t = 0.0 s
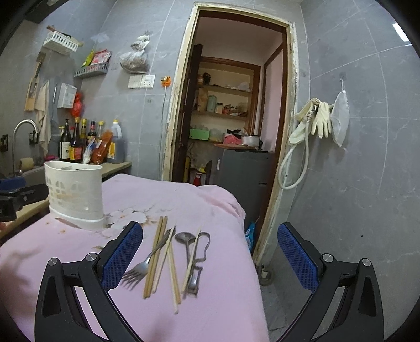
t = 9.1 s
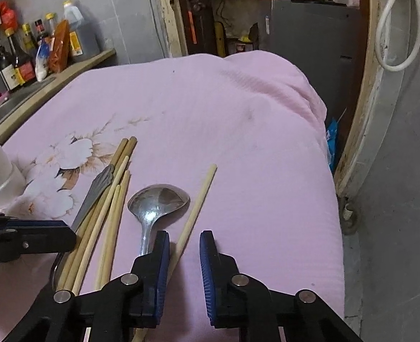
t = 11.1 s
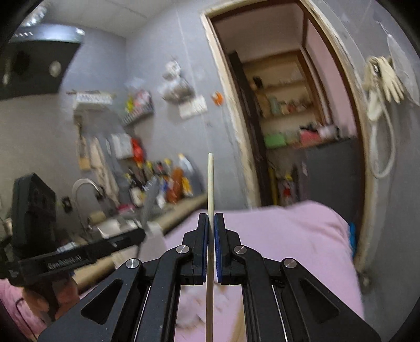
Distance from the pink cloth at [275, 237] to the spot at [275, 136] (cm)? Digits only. 167.5
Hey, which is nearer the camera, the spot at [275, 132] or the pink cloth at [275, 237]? pink cloth at [275, 237]
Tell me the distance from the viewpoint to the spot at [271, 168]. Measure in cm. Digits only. 182.5
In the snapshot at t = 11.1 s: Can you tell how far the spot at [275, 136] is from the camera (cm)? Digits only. 176.2
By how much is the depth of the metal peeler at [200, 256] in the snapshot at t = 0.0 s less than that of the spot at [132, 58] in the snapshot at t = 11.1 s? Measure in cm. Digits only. 73.9
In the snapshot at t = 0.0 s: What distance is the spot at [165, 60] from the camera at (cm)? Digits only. 77.1
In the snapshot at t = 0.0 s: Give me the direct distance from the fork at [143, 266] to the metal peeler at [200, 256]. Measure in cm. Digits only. 10.2
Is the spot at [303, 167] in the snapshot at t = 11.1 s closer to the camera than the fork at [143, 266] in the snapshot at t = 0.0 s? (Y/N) N.
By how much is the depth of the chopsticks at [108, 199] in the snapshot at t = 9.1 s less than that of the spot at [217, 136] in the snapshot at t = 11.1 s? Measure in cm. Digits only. 68.6
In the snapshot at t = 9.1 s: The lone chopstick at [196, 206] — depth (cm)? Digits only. 15.2
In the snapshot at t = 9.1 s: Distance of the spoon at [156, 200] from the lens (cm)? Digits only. 14.7
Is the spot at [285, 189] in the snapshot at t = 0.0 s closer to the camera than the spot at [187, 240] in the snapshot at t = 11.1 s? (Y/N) N.
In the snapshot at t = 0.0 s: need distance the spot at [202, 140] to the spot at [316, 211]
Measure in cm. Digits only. 164.5
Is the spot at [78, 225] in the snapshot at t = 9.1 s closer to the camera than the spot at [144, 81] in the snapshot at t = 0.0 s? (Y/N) Y.
